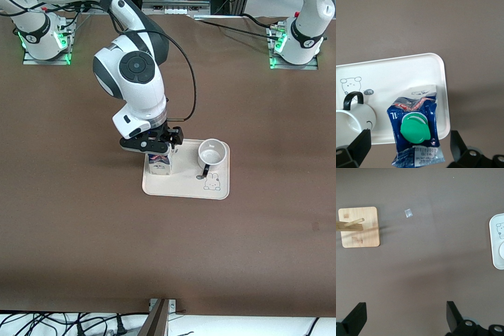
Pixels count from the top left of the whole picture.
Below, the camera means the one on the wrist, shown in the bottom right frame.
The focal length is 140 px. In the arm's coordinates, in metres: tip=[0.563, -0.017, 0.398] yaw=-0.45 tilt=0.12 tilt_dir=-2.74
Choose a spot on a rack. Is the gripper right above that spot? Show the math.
Rack: at (359, 227)
Where the gripper would land: (420, 251)
Gap right in the picture ≈ -0.237 m
Gap up in the picture ≈ 0.101 m
Picture right, in the arm's axes = (cos(yaw), sin(yaw)) = (cos(-0.45), sin(-0.45)) = (0.900, -0.435)
Picture up, in the arm's axes = (-sin(yaw), cos(yaw)) = (0.435, 0.900)
Move = gap right · picture right + gap up · picture up = -0.237 · (0.900, -0.435) + 0.101 · (0.435, 0.900) = (-0.169, 0.194) m
New position = tip + move = (0.563, -0.017) + (-0.169, 0.194) = (0.394, 0.177) m
Distance to move = √((-0.169)² + 0.194²) = 0.257 m
Lined up (within 0.02 m)? 0.257 ≥ 0.02, so no
